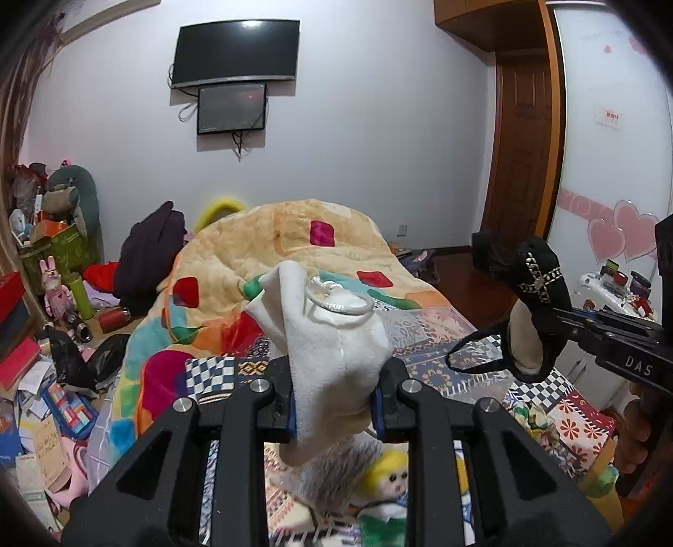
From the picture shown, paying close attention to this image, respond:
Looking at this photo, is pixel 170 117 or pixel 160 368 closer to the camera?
pixel 160 368

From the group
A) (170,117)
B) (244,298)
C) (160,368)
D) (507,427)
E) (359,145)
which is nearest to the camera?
(507,427)

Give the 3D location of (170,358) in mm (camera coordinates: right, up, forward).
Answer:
(-324, -169, 409)

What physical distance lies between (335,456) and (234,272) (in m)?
0.628

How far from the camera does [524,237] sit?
164.8 centimetres

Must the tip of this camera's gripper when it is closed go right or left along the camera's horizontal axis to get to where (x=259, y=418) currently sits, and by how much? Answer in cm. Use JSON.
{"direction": "left", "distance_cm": 2.4}

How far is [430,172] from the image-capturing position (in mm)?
1801

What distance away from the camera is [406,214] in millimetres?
1905

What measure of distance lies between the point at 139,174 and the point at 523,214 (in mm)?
2700

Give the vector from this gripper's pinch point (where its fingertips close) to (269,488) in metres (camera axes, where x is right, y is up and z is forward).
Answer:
(-0.059, -0.153, 0.030)

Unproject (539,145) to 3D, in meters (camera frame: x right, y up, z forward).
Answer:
(1.518, 0.948, 1.318)

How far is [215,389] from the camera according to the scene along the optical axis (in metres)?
0.262

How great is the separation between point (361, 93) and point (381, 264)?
1243 mm

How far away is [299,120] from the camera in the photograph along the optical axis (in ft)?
4.406

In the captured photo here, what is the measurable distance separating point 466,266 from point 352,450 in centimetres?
220.5

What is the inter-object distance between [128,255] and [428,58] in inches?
84.85

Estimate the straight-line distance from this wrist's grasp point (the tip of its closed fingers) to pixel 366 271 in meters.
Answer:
0.620

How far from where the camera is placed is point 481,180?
1990 millimetres

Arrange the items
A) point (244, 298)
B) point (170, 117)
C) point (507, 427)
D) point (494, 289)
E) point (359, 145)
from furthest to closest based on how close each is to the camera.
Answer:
point (494, 289)
point (359, 145)
point (170, 117)
point (244, 298)
point (507, 427)

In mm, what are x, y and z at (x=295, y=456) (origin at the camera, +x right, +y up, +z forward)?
(-17, -75, 84)

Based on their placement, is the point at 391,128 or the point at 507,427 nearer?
the point at 507,427

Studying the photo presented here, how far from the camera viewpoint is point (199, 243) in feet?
2.423

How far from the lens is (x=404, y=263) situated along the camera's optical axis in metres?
1.556

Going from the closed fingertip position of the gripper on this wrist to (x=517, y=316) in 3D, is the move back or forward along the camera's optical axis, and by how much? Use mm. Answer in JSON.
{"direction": "forward", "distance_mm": 31}

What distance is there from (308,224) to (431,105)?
1.514 m

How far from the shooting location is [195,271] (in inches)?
25.35

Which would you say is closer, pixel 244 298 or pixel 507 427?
pixel 507 427
